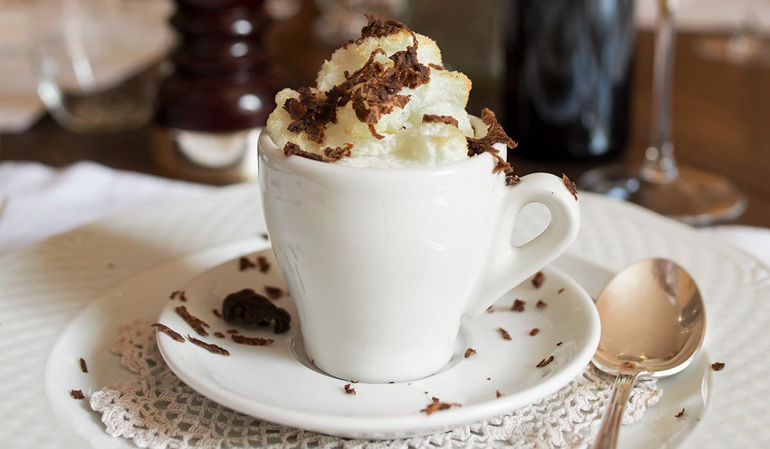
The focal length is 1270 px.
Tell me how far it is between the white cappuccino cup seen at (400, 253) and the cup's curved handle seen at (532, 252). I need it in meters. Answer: approx 0.04 m
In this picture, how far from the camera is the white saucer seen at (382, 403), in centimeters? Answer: 33 cm, roughly.
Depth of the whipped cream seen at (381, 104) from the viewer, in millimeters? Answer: Approximately 328 mm.
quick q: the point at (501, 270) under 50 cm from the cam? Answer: Yes.
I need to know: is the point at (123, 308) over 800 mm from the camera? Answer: No.
